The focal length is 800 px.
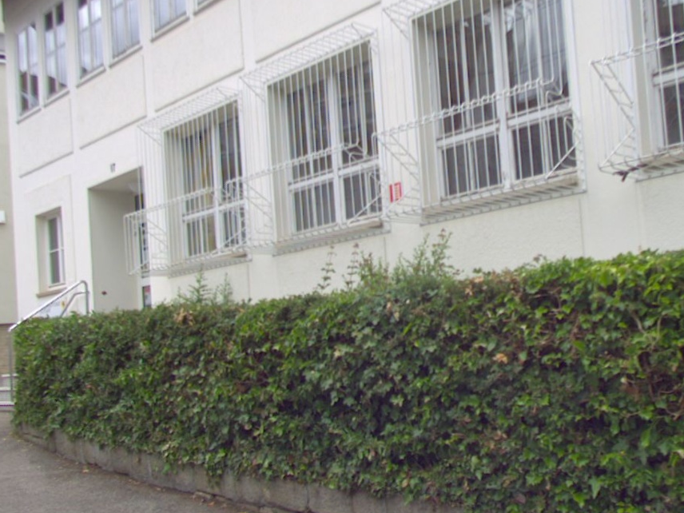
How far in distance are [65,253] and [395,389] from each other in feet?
35.9

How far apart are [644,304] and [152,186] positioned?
9.58 m

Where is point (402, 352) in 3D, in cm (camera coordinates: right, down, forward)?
(33, 50, 423)

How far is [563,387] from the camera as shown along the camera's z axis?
3.58 m

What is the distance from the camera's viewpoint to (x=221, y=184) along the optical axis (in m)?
11.2

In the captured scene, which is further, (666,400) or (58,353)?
(58,353)

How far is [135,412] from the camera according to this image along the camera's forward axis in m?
6.24

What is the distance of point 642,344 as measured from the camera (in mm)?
3426

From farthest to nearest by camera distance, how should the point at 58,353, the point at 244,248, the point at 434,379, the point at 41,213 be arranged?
the point at 41,213 → the point at 244,248 → the point at 58,353 → the point at 434,379

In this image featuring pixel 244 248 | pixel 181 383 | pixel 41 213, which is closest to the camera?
pixel 181 383

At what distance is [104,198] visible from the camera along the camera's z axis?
1369cm

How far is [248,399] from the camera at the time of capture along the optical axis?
5.16m

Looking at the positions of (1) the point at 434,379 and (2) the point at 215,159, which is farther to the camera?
(2) the point at 215,159

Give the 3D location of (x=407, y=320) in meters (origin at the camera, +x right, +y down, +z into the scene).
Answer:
(0.36, 0.33, 4.25)

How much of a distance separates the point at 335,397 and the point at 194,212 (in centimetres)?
783

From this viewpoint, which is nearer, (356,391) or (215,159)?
(356,391)

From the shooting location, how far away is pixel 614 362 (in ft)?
11.2

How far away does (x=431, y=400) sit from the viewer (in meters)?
4.06

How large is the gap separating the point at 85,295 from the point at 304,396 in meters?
8.03

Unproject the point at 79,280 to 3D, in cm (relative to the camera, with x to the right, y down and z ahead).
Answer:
(-442, 41, 1366)

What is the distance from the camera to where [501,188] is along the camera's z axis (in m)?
7.67

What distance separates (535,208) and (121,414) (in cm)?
395

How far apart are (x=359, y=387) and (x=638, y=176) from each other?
132 inches
